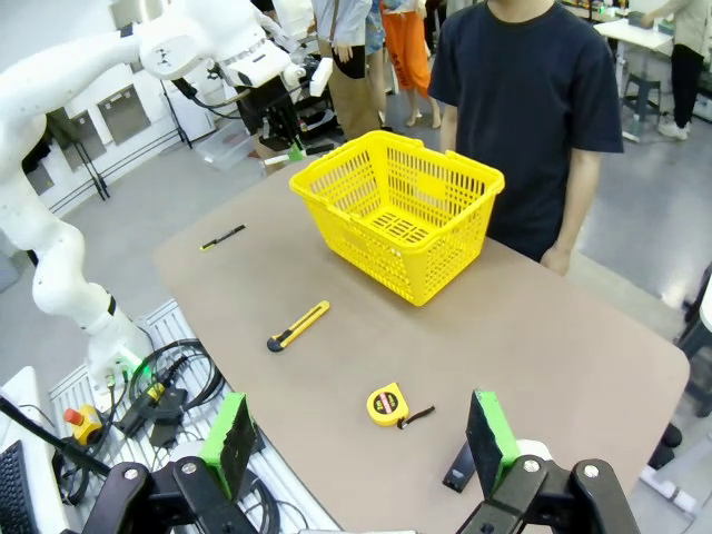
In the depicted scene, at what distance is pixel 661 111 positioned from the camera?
109.55 inches

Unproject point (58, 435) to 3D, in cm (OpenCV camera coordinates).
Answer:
(-81.1, 42.6, 82.9)

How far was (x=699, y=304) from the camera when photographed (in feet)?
4.72

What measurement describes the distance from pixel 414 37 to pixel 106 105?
3.12m

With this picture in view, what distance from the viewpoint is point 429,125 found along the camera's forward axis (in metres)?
3.21

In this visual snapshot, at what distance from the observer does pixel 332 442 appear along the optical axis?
594 millimetres

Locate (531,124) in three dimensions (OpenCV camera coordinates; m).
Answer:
(0.343, -0.304, 0.702)

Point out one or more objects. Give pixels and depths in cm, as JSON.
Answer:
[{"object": "tape measure", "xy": [388, 405], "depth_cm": 60.1}]

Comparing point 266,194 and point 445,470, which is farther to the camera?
point 266,194

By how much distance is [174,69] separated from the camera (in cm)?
46.6

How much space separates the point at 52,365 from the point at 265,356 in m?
2.24

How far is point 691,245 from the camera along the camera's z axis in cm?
183.1

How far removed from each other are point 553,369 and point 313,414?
40.2cm

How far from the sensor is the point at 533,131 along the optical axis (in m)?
0.71

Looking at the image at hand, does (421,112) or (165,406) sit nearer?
(165,406)

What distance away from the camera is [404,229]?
35.36 inches

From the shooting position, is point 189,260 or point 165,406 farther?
point 189,260

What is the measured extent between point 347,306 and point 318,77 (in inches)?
16.75
